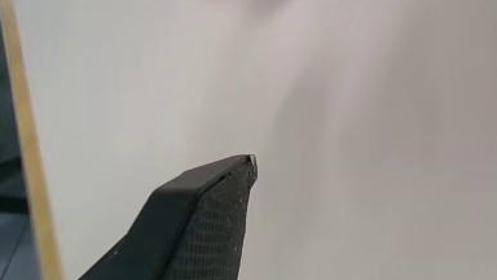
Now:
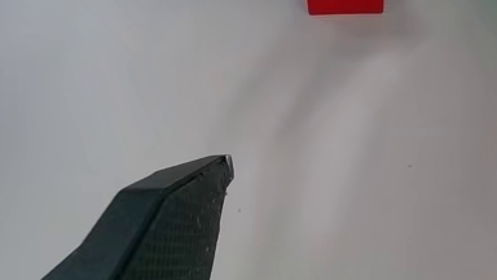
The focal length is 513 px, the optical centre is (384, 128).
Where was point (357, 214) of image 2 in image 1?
[375, 4]
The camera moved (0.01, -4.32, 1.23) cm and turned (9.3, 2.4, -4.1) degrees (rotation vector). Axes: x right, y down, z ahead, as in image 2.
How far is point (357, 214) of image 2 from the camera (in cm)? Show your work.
Match in image 1: (375, 4)
Lens distortion: small
Without the rotation = (375, 4) rotated by (-9.3, -2.4, 4.1) degrees = (360, 88)
Disparity in y = 88 - 214 = -126 px
Pixels from centre = 88 - 128 = -40 px
Depth = (focal length * move down - pixels from centre * move ahead) / disparity = (513 * (-4.32) - (-40) * 1.23) / (-126) = (-2216.16 - (-49.2)) / (-126) = -2166.96 / (-126) = 17.2 cm
